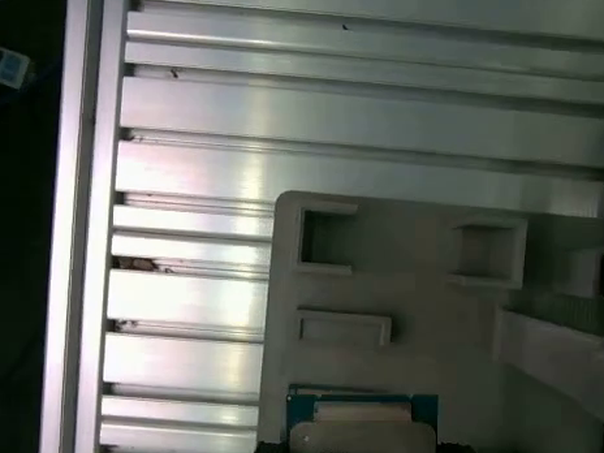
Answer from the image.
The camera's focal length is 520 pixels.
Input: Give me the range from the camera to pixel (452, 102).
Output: 32.1 cm
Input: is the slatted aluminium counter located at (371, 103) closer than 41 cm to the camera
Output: yes
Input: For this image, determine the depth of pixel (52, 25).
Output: 115.4 cm
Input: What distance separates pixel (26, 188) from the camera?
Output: 113.2 cm
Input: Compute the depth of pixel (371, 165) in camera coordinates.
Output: 32.0 cm
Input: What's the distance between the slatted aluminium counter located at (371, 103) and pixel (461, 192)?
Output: 7.8 cm
